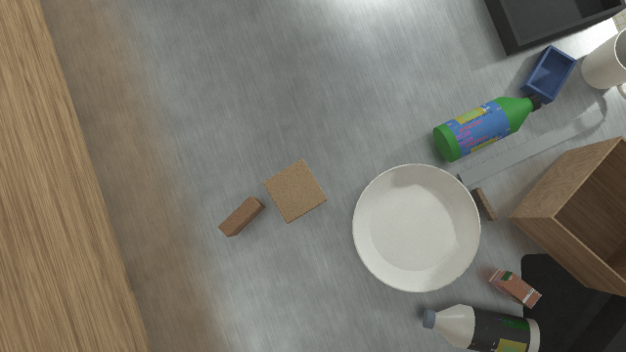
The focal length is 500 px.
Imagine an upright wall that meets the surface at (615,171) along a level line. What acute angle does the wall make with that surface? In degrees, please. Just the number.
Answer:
0
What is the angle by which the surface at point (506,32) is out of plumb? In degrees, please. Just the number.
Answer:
0
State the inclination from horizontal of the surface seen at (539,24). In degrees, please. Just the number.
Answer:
0
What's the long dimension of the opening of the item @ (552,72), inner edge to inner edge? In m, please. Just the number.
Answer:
0.074
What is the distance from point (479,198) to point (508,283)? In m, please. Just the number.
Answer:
0.148
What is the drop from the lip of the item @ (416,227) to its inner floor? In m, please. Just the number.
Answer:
0.025
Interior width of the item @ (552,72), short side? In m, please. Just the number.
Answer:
0.045
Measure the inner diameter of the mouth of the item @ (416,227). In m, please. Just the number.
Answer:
0.212
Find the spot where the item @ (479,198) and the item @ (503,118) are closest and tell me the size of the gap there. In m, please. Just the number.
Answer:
0.059
